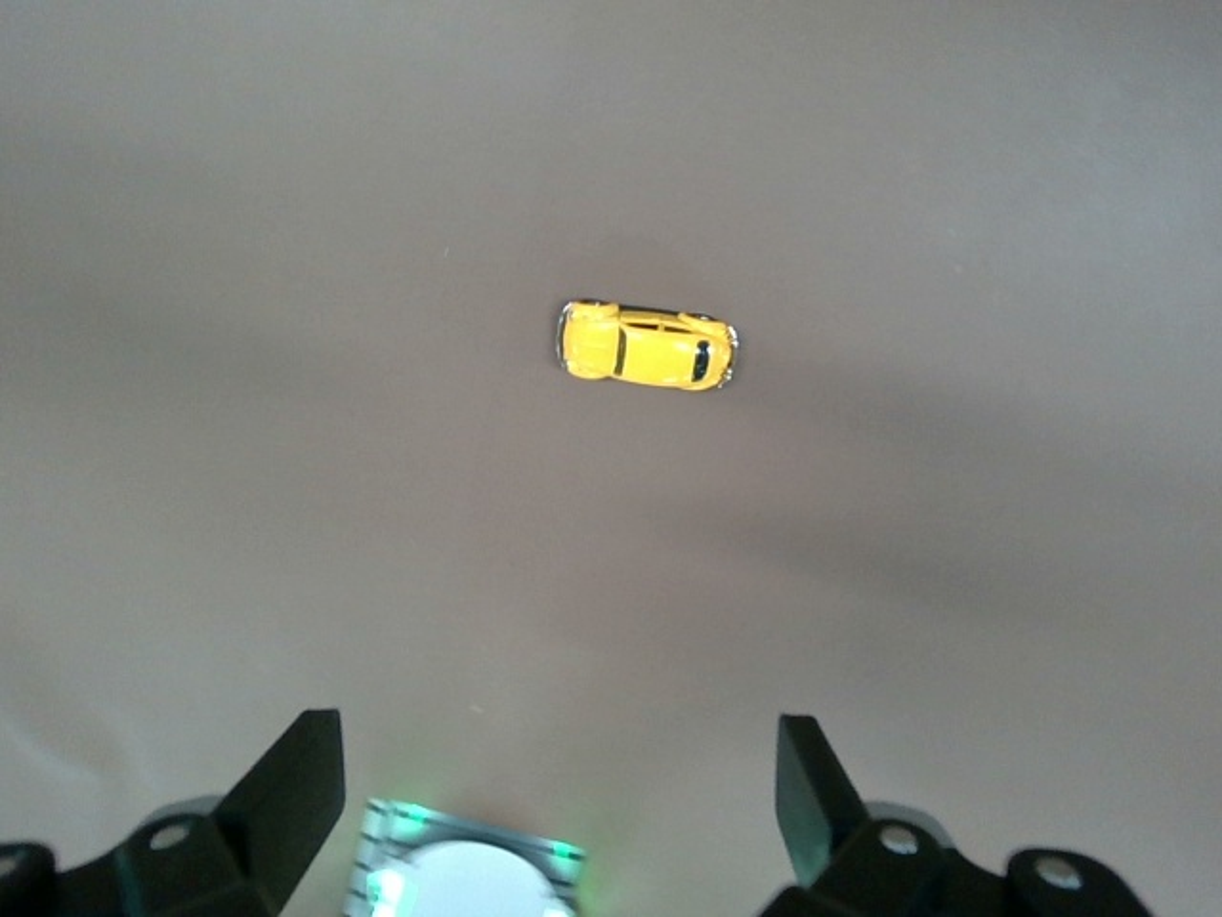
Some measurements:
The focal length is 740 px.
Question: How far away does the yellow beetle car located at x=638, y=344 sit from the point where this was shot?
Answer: 44.4cm.

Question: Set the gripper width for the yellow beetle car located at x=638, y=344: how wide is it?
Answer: 4.6cm.

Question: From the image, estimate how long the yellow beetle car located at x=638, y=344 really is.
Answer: 11.0cm.

